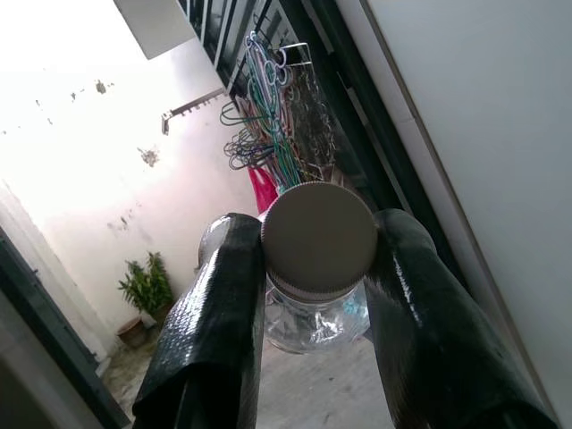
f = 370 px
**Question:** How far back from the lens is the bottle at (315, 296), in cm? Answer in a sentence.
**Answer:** The depth of the bottle at (315, 296) is 8.4cm.

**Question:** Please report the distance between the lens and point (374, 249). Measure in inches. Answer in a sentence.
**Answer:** Point (374, 249) lies at roughly 3.3in from the camera.

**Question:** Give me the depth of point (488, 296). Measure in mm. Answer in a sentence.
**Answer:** From the lens, point (488, 296) is about 859mm away.

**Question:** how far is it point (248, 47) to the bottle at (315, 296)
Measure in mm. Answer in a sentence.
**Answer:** A string stretched from point (248, 47) to the bottle at (315, 296) would measure 1185mm.

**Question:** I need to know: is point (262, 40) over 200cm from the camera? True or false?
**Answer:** false

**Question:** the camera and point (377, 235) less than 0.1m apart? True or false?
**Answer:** true

